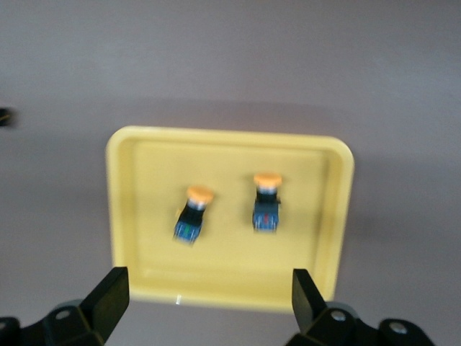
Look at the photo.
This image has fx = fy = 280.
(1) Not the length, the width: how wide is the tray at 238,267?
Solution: 33.4 cm.
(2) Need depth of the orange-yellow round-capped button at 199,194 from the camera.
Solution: 40.9 cm.
